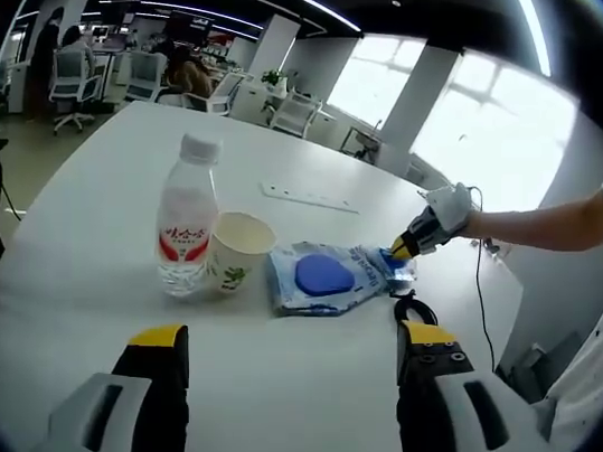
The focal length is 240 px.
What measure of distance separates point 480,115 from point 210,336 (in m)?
3.038

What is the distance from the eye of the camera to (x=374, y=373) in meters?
0.254

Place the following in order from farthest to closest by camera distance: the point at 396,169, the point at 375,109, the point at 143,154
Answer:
the point at 375,109 > the point at 396,169 > the point at 143,154

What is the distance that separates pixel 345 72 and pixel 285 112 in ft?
6.831

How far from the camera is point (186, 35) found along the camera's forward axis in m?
1.991

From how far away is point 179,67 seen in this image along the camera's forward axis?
172.0 cm

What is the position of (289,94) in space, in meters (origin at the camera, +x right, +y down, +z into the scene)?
(-0.145, -1.680, 2.676)

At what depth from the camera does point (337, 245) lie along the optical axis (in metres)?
0.462

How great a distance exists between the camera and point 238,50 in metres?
4.799

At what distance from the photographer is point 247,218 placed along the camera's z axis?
0.891 ft

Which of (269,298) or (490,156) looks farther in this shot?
(490,156)

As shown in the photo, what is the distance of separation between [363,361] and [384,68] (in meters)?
4.107

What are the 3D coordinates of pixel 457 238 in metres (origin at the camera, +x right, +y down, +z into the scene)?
(0.794, 0.067, 1.011)

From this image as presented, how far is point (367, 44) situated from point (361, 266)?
4.636m

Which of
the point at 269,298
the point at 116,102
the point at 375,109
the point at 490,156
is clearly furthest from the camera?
the point at 375,109

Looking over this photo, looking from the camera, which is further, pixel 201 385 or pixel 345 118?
pixel 345 118

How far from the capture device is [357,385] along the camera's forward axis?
0.232m

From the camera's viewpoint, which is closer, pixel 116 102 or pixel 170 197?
pixel 170 197

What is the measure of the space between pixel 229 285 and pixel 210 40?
7.004 m

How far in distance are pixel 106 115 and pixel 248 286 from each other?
11.108 ft

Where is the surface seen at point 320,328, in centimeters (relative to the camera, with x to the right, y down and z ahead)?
(2.5, 13.3, 28.5)

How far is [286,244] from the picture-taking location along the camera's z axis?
0.396 m

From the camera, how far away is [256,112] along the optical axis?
2.863 meters
